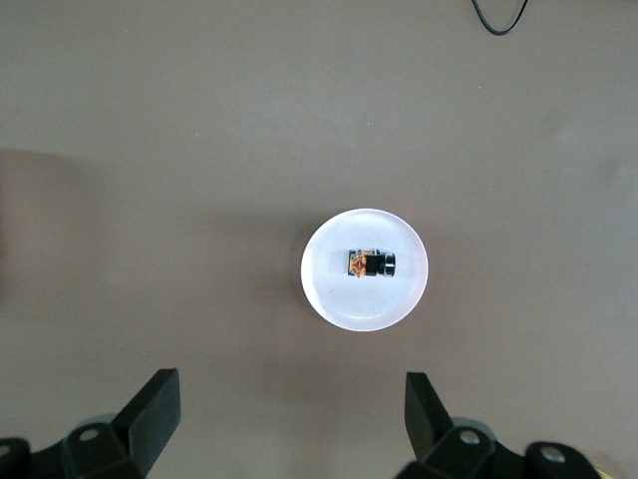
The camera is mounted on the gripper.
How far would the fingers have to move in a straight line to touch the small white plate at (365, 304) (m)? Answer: 0.434 m
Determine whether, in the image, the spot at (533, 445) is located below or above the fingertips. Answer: Below
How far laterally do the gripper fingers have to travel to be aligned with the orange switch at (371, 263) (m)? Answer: Right by 0.085 m
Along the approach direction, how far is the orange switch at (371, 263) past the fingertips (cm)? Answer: 38.3 cm
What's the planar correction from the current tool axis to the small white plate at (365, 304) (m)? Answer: Right by 0.082 m, down by 0.086 m
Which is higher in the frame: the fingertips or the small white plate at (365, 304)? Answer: The small white plate at (365, 304)
